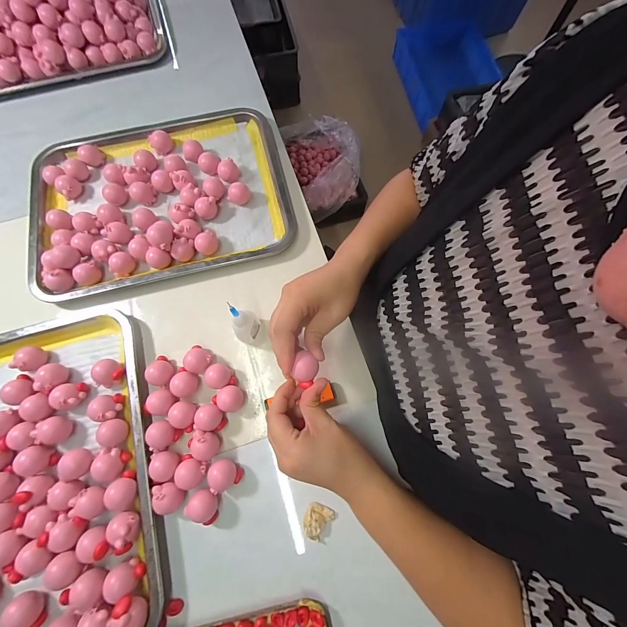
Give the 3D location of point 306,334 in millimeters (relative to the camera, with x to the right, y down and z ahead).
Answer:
(-7, 20, 285)

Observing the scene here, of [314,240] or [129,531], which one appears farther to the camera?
[314,240]

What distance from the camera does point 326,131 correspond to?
1238 millimetres

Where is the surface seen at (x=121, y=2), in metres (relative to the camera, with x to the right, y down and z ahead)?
(-0.331, -0.535, 0.505)

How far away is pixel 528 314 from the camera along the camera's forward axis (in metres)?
0.189

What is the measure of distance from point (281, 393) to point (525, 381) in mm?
190

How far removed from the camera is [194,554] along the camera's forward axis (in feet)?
1.041

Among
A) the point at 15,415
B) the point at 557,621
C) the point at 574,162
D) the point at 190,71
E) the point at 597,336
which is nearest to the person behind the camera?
the point at 597,336

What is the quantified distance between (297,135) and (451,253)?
131.4cm

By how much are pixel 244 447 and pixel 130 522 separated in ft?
0.412

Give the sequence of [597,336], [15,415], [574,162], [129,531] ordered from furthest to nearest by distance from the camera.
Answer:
[15,415]
[129,531]
[574,162]
[597,336]

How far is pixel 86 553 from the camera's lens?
287 mm

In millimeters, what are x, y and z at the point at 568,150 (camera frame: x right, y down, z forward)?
(159, -102, 183)

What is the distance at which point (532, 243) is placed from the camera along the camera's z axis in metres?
0.192

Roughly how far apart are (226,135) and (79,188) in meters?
0.236

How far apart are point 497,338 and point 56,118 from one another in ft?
2.460

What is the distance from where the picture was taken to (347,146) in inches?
48.48

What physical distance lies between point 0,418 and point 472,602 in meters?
0.505

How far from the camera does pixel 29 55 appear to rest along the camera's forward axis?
49.7 centimetres

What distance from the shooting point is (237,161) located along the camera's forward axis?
457 mm

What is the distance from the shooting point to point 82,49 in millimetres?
497

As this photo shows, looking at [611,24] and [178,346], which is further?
[178,346]

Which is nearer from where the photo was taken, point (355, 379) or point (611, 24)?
point (611, 24)
